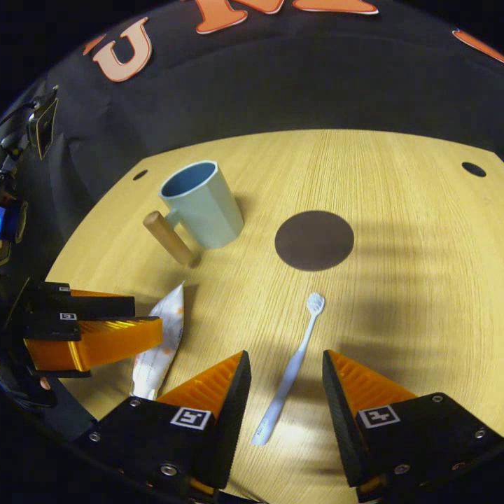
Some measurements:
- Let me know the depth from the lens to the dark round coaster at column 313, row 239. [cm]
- 26.9 cm
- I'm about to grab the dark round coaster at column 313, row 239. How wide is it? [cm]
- 9.6 cm
